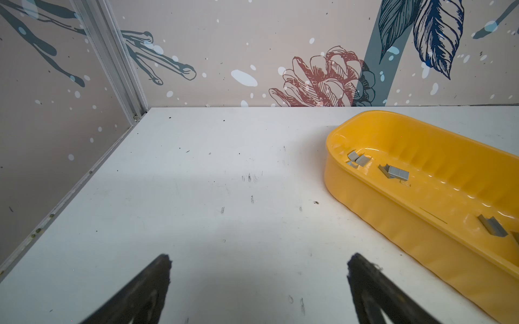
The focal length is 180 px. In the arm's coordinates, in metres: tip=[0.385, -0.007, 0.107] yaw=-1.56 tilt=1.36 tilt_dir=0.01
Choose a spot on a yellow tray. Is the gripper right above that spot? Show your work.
Yellow tray: at (458, 242)
Going straight down, the gripper lands at: (257, 317)
Offset right in the picture ≈ 0.152 m
Offset up in the picture ≈ 0.026 m
Picture right, in the arm's axes = (cos(yaw), sin(yaw)) = (cos(-1.56), sin(-1.56)) = (0.011, -1.000)
Picture up, in the arm's axes = (-sin(yaw), cos(yaw)) = (1.000, 0.011)
Move = offset right * picture right + offset up * picture up = 0.152 * (0.011, -1.000) + 0.026 * (1.000, 0.011) = (0.028, -0.152) m
Goal = tip + move = (0.385, -0.007) + (0.028, -0.152) = (0.413, -0.159) m
Length of the move = sqrt(0.028^2 + (-0.152)^2) = 0.155 m
Lined up (within 0.02 m)? 0.155 >= 0.02, so no
